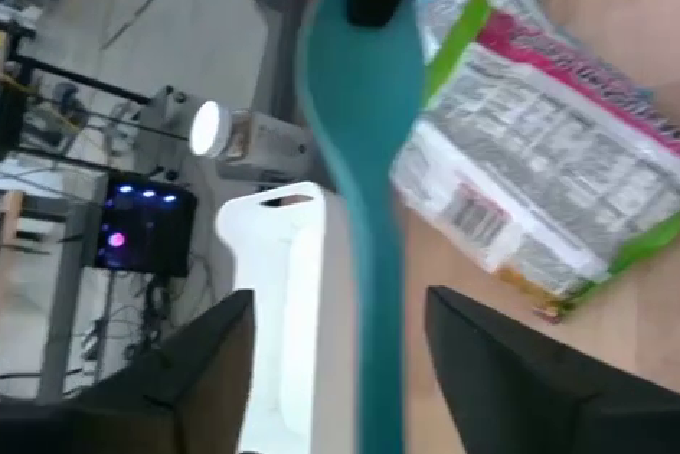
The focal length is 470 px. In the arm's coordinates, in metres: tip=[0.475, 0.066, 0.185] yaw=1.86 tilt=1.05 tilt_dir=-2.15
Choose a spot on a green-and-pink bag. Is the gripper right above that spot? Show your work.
Green-and-pink bag: pixel (564, 146)
Where the gripper would land: (606, 353)
Gap right in the picture ≈ 0.017 m (as if seen from straight overhead; perspective puts the point's pixel left of the landing spot)
Gap up in the picture ≈ 0.089 m
Picture right, in the arm's axes = (cos(yaw), sin(yaw)) = (cos(1.86), sin(1.86)) = (-0.285, 0.958)
Picture up, in the arm's axes = (-sin(yaw), cos(yaw)) = (-0.958, -0.285)
Move = gap right · picture right + gap up · picture up = 0.017 · (-0.285, 0.958) + 0.089 · (-0.958, -0.285) = (-0.090, -0.009) m
Target = tip + move = (0.475, 0.066) + (-0.090, -0.009) = (0.385, 0.057) m
Length of the move = √((-0.090)² + (-0.009)²) = 0.090 m
Lined up (within 0.02 m)? 0.090 ≥ 0.02, so no
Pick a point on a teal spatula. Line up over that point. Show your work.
Teal spatula: pixel (360, 173)
Where the gripper would land: (606, 353)
Gap right in the picture ≈ 0.015 m (as if seen from straight overhead; perspective puts the point's pixel left of the landing spot)
Gap up in the picture ≈ 0.026 m
Picture right, in the arm's axes = (cos(yaw), sin(yaw)) = (cos(1.86), sin(1.86)) = (-0.285, 0.958)
Picture up, in the arm's axes = (-sin(yaw), cos(yaw)) = (-0.958, -0.285)
Move = gap right · picture right + gap up · picture up = 0.015 · (-0.285, 0.958) + 0.026 · (-0.958, -0.285) = (-0.029, 0.007) m
Target = tip + move = (0.475, 0.066) + (-0.029, 0.007) = (0.446, 0.073) m
Length of the move = √((-0.029)² + 0.007²) = 0.030 m
Lined up before moving (within 0.02 m)? 0.030 ≥ 0.02, so no
